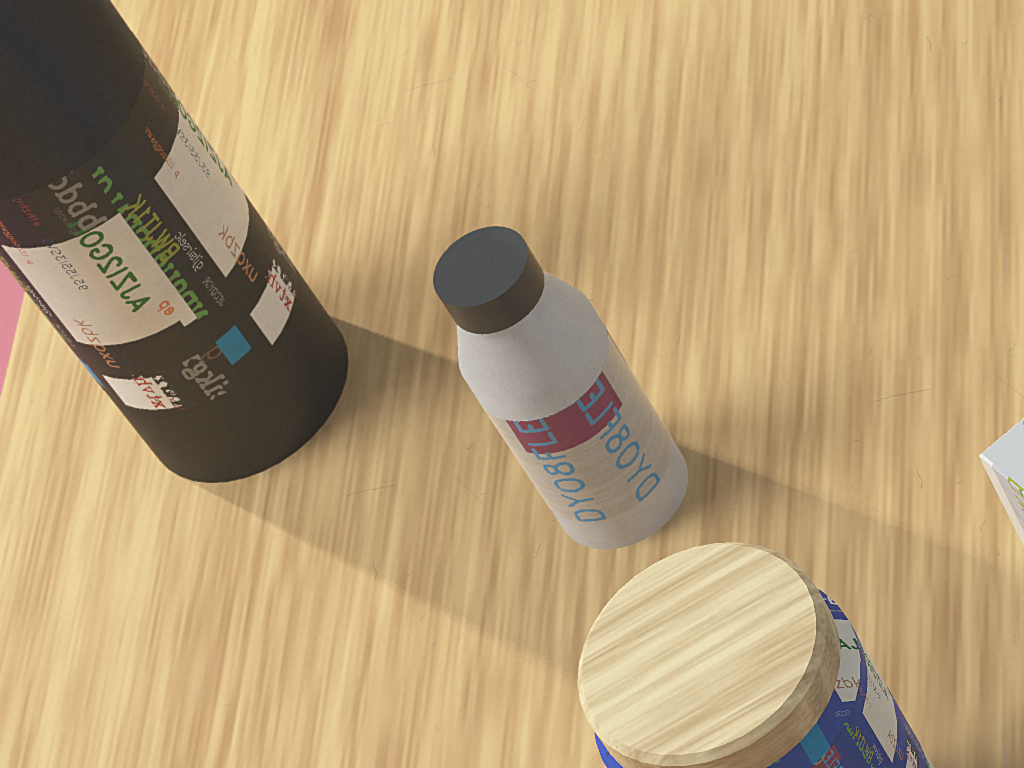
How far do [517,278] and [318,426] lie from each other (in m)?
0.18

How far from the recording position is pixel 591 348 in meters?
1.00

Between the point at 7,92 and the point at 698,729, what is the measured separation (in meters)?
0.31

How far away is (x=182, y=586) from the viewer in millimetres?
1118

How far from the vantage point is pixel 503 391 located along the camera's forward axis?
3.278 ft

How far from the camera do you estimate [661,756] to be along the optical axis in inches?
32.89

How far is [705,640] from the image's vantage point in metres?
0.85

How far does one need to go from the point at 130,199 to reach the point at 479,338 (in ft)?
0.42

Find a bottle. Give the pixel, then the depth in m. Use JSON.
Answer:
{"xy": [559, 392], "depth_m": 0.999}

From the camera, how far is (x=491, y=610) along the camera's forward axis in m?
1.06

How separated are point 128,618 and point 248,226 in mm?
137

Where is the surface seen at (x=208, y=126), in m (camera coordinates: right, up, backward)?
(-0.112, 0.095, -1.257)

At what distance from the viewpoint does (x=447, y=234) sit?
1.17 metres

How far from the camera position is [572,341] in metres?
1.00

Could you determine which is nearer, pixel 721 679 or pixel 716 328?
pixel 721 679

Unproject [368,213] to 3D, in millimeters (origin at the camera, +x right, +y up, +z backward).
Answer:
(-50, 60, -1194)

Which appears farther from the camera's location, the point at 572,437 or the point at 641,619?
the point at 572,437

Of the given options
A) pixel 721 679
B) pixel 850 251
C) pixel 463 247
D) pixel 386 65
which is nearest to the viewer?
pixel 721 679
